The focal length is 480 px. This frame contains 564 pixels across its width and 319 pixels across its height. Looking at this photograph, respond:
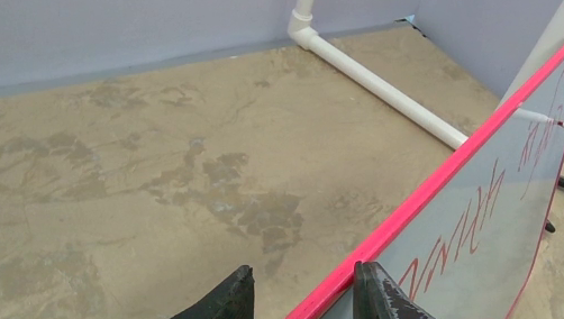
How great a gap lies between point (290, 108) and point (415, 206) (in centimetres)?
51.0

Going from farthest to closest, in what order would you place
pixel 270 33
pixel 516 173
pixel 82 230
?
pixel 270 33
pixel 82 230
pixel 516 173

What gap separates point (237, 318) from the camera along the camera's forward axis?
115 millimetres

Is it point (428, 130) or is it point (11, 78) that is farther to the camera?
point (428, 130)

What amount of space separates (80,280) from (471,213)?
34.4cm

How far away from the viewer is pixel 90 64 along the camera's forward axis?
25.70 inches

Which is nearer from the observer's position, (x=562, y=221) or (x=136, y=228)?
(x=136, y=228)

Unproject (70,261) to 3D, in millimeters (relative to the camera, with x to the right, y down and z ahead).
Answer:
(-187, 91, 446)

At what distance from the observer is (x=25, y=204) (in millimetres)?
479

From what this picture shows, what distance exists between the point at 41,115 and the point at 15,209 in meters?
0.135

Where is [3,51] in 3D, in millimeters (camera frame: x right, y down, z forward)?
(-311, -121, 588)

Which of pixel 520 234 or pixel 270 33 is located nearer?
pixel 520 234

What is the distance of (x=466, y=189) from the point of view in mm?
217

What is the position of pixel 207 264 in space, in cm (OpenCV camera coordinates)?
(-7.1, 10.2, 47.1)

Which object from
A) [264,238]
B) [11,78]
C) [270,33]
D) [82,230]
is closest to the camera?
[82,230]

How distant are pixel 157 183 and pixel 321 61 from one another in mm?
364

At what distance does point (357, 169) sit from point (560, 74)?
1.080ft

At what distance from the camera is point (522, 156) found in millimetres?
291

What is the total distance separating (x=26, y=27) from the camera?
585 millimetres

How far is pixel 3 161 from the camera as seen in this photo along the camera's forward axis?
0.511 metres

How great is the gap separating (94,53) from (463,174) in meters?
0.563

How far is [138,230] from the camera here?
19.04 inches

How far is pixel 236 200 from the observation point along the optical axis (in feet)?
1.763
